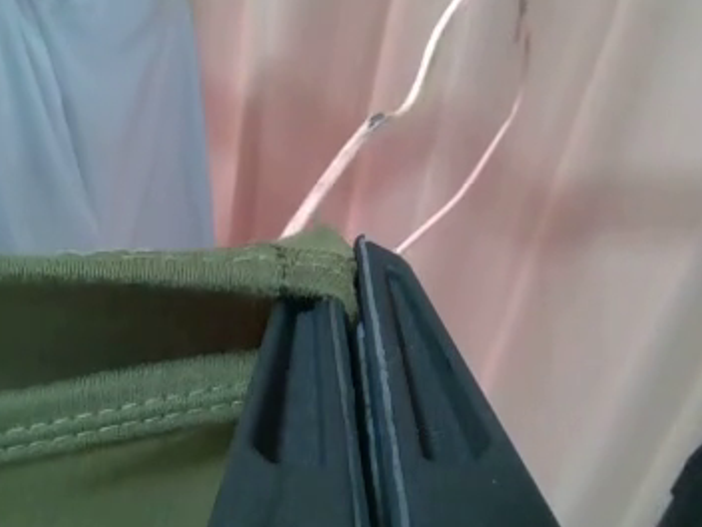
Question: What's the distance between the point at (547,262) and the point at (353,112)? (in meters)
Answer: 0.233 metres

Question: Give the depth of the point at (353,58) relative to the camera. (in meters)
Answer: 0.609 metres

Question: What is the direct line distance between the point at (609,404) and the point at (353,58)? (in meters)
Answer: 0.422 metres

